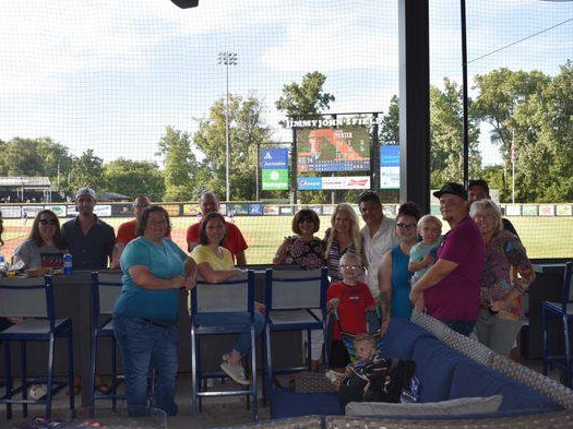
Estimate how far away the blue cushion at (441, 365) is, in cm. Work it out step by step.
Edges: (430, 336), (430, 401)
Actual size ≈ 23.1 cm
Size in pixels = 401 − 336 = 65 px
Focal length ≈ 650 px
Distance from the camera = focal length × actual size ÷ size in pixels = 650 × 23.1 ÷ 65 = 231.0 cm
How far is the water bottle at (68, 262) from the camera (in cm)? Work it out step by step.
Edges: (67, 253), (67, 274)
Actual size ≈ 14.3 cm
Size in pixels = 274 − 253 = 21 px
Distance from the camera = focal length × actual size ÷ size in pixels = 650 × 14.3 ÷ 21 = 442.6 cm
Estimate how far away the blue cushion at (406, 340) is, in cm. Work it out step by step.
Edges: (380, 339), (436, 339)
Actual size ≈ 24.9 cm
Size in pixels = 436 − 380 = 56 px
Distance from the camera = focal length × actual size ÷ size in pixels = 650 × 24.9 ÷ 56 = 289.0 cm
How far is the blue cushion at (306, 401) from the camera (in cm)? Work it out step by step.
Edges: (270, 403), (339, 403)
Actual size ≈ 29.9 cm
Size in pixels = 339 − 270 = 69 px
Distance from the camera = focal length × actual size ÷ size in pixels = 650 × 29.9 ÷ 69 = 281.7 cm
